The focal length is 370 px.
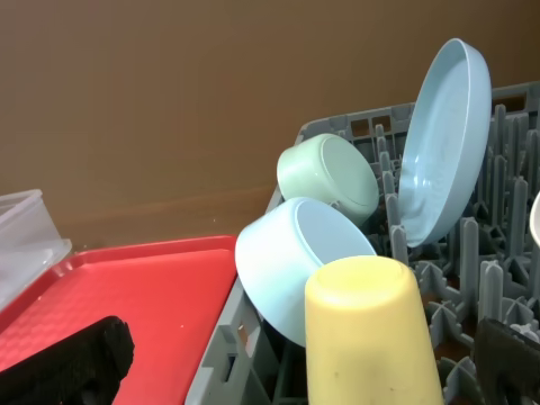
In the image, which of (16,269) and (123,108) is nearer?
(16,269)

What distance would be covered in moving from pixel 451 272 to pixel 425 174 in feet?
0.36

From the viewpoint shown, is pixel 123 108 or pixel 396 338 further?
pixel 123 108

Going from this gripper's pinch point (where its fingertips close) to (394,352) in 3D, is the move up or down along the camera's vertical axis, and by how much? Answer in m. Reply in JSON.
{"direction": "down", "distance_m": 0.033}

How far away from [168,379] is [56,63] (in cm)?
54.4

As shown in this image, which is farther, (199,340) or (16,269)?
(16,269)

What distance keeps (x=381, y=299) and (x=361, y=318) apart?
1.3cm

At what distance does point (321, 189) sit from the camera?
1.115 ft

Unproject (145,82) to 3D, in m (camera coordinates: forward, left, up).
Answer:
(0.603, 0.199, 0.193)

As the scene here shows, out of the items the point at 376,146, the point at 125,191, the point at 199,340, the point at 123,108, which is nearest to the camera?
the point at 199,340

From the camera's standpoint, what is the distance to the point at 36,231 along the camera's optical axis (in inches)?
22.54

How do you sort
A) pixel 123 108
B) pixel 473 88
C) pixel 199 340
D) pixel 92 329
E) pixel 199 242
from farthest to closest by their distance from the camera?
pixel 123 108, pixel 199 242, pixel 199 340, pixel 473 88, pixel 92 329

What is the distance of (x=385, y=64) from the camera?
0.52 m

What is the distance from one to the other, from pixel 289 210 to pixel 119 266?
13.95 inches

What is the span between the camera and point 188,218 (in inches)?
23.99

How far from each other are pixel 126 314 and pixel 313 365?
30.9cm

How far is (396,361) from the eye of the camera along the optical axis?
6.24 inches

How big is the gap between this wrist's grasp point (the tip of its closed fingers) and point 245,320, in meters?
0.16

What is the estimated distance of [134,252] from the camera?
53.1cm

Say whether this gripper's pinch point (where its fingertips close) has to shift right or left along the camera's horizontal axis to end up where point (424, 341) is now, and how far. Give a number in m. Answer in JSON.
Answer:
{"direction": "right", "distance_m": 0.066}

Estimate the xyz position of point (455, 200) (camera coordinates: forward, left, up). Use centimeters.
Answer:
(25.2, -13.3, 0.1)

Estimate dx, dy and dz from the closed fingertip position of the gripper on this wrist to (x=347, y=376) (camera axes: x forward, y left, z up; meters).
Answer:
(0.067, -0.027, -0.044)

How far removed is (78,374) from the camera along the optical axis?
0.254 feet

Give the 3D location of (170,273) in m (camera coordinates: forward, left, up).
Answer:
(0.472, 0.124, -0.090)

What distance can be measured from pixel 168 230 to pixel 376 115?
37.1cm

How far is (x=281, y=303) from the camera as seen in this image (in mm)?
232

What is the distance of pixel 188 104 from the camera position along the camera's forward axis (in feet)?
1.99
